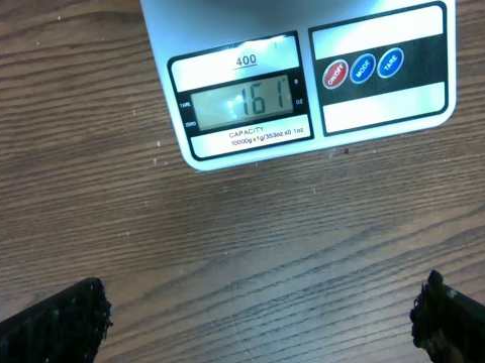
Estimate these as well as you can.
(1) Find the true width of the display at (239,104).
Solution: About 2.0 cm.
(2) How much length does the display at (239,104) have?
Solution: About 5.1 cm.
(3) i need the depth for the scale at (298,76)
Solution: About 17.0 cm.
